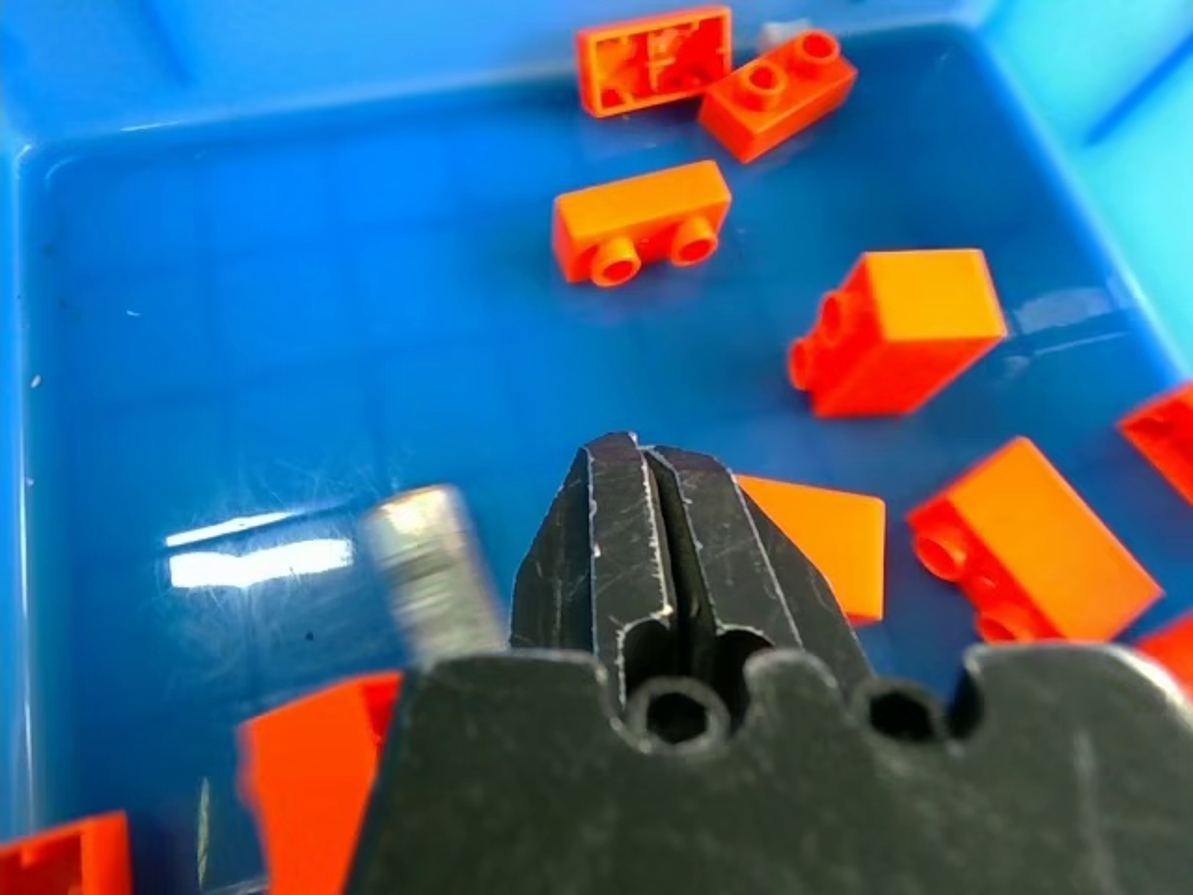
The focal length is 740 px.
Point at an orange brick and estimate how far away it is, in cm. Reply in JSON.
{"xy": [914, 317], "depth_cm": 12.9}
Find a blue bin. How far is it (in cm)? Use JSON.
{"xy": [287, 308], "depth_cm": 16.3}
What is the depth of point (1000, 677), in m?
0.060
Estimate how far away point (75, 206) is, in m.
0.168
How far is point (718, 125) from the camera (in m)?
0.181
